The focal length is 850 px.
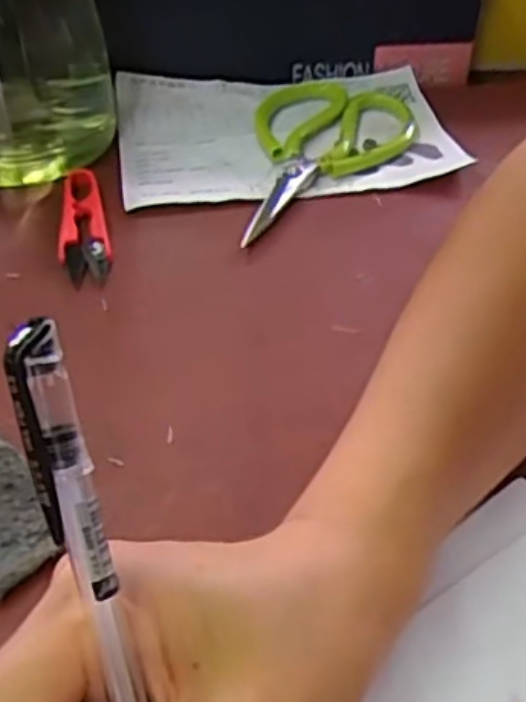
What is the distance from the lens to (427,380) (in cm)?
28.9

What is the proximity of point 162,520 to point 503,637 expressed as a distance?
133mm

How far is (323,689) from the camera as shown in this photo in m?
0.211

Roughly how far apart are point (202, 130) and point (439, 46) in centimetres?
18.6

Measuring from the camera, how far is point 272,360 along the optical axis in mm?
391

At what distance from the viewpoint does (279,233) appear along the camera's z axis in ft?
1.525

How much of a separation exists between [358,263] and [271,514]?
0.168 metres

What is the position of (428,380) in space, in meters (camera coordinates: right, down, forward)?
(0.057, 0.010, 0.289)

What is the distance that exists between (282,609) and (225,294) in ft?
0.754

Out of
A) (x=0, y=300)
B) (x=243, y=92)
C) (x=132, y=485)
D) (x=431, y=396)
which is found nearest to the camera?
(x=431, y=396)

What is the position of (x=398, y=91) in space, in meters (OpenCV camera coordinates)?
(0.095, -0.181, 0.593)

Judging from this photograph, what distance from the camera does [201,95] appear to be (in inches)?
22.94

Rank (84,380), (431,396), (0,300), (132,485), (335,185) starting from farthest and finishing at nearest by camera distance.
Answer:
1. (335,185)
2. (0,300)
3. (84,380)
4. (132,485)
5. (431,396)

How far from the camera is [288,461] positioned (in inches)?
13.68

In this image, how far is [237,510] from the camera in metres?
0.331

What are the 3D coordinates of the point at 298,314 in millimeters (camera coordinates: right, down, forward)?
(18, -18, 416)

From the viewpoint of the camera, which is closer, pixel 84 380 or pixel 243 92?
pixel 84 380

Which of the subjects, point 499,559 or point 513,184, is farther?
point 513,184

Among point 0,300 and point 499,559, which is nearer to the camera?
point 499,559

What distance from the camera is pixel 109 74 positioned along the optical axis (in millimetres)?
569

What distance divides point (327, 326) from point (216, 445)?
0.089 meters

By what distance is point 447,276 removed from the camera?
1.060 feet

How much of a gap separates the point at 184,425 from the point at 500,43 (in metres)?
0.431
